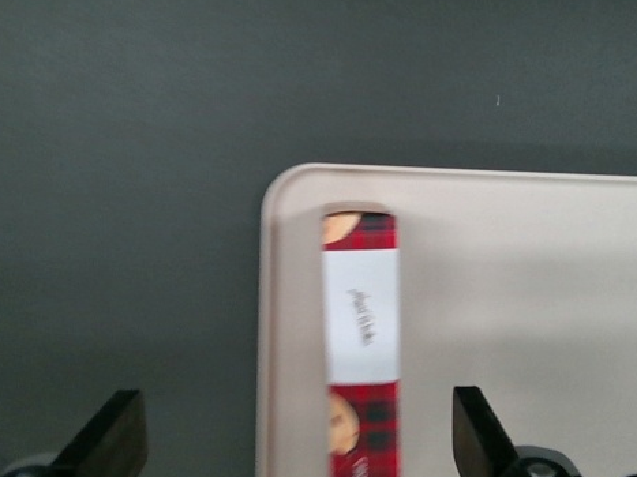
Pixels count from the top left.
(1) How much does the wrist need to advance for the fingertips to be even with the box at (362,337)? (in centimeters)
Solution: 11.6 cm
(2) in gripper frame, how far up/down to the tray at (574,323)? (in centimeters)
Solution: 5.3 cm down
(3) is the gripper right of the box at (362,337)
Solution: no
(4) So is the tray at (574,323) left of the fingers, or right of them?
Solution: right
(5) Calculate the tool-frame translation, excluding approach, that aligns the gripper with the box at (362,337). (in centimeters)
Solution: 2.8 cm right, 2.9 cm down
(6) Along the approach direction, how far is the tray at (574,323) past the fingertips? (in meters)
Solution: 0.199 m
